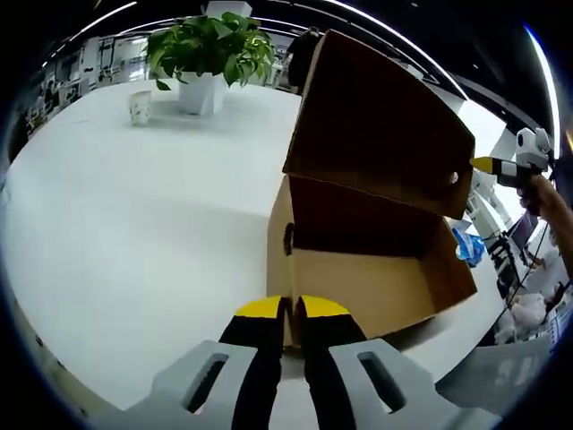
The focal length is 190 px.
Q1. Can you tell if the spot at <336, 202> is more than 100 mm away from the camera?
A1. Yep

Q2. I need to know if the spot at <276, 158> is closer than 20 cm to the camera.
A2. Nope

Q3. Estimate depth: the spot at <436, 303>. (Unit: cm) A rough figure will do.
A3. About 22 cm

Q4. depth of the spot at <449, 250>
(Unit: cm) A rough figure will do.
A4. About 23 cm

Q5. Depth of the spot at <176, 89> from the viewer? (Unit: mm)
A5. About 582 mm

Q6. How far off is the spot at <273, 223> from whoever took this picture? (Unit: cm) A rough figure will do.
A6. About 20 cm

